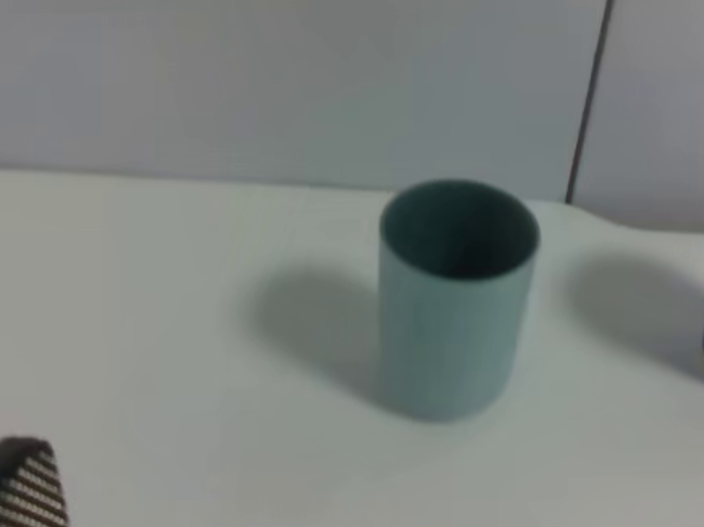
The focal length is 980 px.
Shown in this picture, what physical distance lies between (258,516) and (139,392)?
98mm

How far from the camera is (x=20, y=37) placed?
0.601 metres

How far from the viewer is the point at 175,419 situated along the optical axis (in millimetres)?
474

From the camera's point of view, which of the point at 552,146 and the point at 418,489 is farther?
the point at 552,146

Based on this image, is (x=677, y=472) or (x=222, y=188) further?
(x=222, y=188)

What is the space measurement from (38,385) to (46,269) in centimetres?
9.5

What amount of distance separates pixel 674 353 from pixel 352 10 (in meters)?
0.261

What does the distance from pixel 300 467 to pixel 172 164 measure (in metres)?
0.268

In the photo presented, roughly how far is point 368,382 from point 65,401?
0.477 feet

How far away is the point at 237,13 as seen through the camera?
0.573 m

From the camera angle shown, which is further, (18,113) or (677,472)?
(18,113)

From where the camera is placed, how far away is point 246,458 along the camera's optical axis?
0.455 m

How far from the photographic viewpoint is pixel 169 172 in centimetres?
64.9

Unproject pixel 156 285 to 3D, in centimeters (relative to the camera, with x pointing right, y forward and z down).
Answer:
(-10.9, 55.6, 1.2)

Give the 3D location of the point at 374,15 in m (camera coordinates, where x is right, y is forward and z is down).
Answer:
(0.013, 0.563, -0.142)

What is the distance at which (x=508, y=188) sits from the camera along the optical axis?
634 mm

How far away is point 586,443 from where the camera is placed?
463 millimetres

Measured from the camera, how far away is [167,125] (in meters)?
0.630

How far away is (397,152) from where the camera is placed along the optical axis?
24.56 inches

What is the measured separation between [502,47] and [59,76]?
0.270 metres

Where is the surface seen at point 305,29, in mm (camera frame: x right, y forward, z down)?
(-27, 576, -136)
